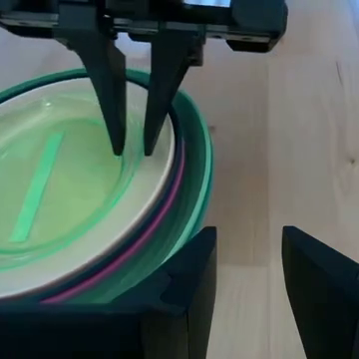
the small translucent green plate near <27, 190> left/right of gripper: Left.
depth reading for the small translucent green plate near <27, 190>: 24 centimeters.
